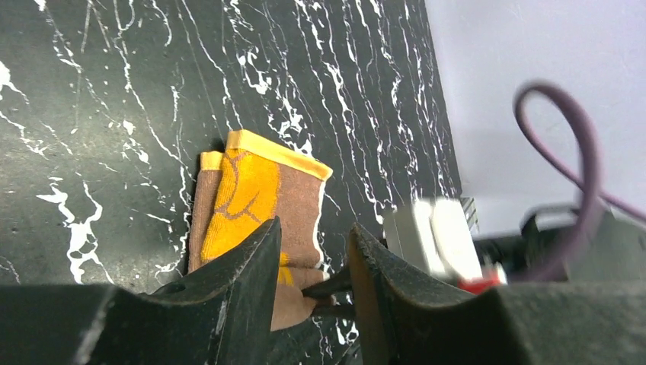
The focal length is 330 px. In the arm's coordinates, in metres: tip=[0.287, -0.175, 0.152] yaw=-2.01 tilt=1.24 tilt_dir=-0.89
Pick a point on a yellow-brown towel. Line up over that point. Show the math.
Yellow-brown towel: pixel (209, 175)
Where the gripper would land: (164, 228)
Gap right in the picture ≈ 0.028 m
Gap up in the picture ≈ 0.042 m
Picture right, in the arm's axes = (cos(yaw), sin(yaw)) = (cos(-2.01), sin(-2.01)) = (-0.425, -0.905)
Picture up, in the arm's axes = (-sin(yaw), cos(yaw)) = (0.905, -0.425)
Move = gap right · picture right + gap up · picture up = 0.028 · (-0.425, -0.905) + 0.042 · (0.905, -0.425) = (0.026, -0.043) m
Goal = tip + move = (0.287, -0.175) + (0.026, -0.043) = (0.313, -0.218) m
Length of the move = √(0.026² + (-0.043)²) = 0.050 m
Already lined up (within 0.02 m)? 0.050 ≥ 0.02, so no
